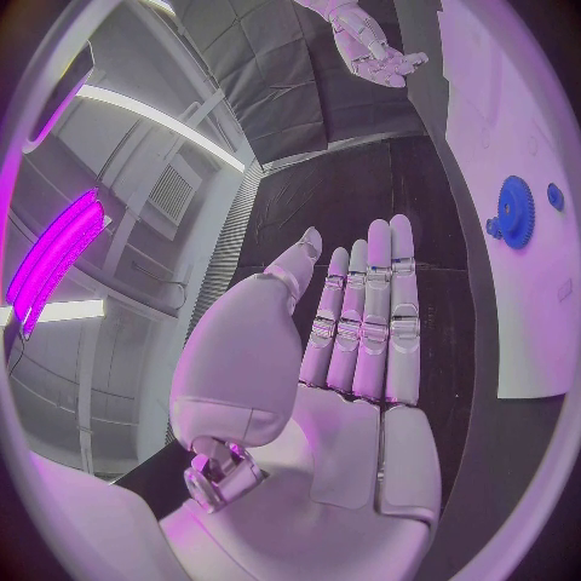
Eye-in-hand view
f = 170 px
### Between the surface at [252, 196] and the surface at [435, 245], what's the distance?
about 4.5 ft

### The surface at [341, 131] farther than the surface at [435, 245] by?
about 1.2 ft

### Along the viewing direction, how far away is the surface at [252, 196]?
about 4.4 ft

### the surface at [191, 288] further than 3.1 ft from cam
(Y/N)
Y

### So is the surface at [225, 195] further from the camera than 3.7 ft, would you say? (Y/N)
Y

